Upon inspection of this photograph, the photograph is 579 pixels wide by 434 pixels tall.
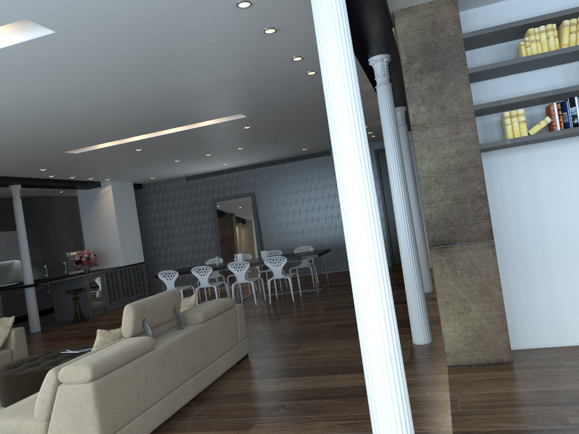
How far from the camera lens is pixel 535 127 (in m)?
4.07

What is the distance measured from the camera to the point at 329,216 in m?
12.7

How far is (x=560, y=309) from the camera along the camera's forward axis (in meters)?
4.36

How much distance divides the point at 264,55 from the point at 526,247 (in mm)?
2945

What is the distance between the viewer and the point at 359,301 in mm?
2277

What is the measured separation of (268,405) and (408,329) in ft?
7.61

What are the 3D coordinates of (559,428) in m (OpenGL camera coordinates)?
(1.53, -1.20, -2.92)

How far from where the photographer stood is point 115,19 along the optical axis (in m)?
3.65

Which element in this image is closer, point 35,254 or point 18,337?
point 18,337

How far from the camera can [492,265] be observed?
412 cm

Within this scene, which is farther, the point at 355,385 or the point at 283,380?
the point at 283,380

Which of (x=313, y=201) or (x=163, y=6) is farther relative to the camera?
(x=313, y=201)

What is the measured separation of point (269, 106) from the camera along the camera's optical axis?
278 inches

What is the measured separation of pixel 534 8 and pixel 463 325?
274 cm

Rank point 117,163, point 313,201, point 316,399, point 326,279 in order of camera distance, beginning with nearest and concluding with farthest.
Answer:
point 316,399, point 117,163, point 326,279, point 313,201

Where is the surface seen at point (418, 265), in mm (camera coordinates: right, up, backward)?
(1281, -480, -5093)

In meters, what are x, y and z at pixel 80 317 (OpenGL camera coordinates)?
(-4.29, -2.06, -10.52)

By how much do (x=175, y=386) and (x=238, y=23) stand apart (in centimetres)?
291

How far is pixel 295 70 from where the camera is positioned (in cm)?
555

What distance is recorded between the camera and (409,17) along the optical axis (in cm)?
423

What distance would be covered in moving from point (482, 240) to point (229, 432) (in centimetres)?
243

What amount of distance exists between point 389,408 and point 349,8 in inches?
112

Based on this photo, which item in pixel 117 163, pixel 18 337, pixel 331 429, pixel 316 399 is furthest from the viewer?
pixel 117 163
